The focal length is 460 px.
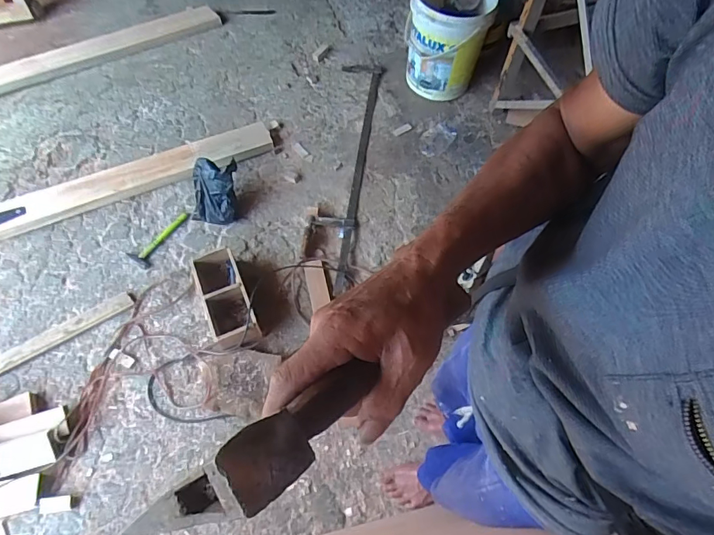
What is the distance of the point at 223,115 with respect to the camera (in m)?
1.806

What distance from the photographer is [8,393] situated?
1.309 meters

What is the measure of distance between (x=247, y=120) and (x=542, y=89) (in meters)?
1.302

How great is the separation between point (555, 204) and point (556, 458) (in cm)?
21.9

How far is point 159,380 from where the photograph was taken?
1.312 metres

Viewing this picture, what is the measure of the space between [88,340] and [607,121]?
146.4cm

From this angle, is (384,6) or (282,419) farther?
(384,6)

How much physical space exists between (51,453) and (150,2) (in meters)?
1.977

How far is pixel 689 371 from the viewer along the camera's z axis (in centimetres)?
22.9

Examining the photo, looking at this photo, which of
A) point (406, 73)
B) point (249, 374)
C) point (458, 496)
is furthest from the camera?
point (406, 73)

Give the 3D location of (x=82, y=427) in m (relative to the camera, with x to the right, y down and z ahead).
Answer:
(-0.737, 0.432, 1.253)

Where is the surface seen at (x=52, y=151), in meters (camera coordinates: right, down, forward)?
(-1.111, -0.425, 1.709)

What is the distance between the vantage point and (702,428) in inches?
8.71

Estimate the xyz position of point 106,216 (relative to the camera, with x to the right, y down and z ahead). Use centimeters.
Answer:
(-84.4, -17.1, 156.9)

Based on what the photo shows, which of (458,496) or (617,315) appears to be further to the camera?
(458,496)

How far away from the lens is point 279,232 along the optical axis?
5.123 ft

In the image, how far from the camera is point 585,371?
32.1cm

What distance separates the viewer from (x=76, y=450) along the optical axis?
4.017 ft

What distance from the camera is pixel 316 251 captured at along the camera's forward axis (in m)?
1.506

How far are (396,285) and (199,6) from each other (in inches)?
88.73

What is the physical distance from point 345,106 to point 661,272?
1742mm

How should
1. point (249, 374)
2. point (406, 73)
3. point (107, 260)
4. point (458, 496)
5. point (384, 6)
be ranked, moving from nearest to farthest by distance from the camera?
1. point (458, 496)
2. point (249, 374)
3. point (107, 260)
4. point (406, 73)
5. point (384, 6)

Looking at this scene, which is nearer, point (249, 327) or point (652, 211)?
point (652, 211)
